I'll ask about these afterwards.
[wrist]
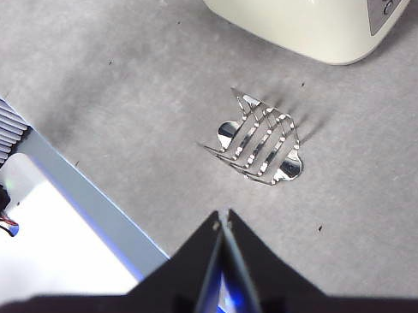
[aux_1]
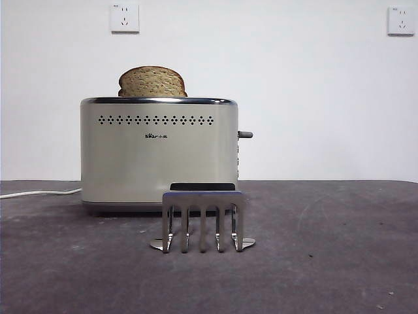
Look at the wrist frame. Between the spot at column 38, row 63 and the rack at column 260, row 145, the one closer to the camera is the rack at column 260, row 145.
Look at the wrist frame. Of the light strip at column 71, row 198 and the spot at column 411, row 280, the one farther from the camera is the light strip at column 71, row 198.
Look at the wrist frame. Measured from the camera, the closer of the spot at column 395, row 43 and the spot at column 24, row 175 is the spot at column 395, row 43.
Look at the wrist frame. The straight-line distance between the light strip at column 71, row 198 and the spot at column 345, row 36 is 407 millimetres.
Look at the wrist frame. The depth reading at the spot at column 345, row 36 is 358 millimetres.
